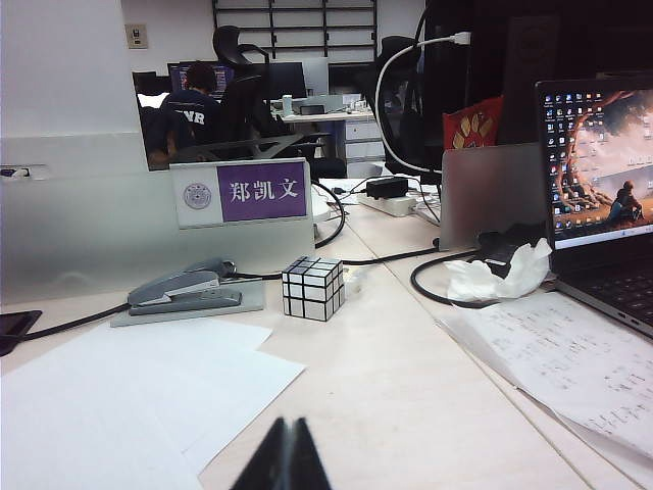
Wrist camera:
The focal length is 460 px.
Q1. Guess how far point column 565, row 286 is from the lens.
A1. ~56.8 cm

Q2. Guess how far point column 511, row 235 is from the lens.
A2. ~70.4 cm

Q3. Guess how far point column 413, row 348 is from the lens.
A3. ~48.1 cm

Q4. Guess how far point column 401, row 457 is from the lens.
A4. ~34.3 cm

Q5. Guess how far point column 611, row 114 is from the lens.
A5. ~60.5 cm

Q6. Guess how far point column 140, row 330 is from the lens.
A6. ~54.3 cm

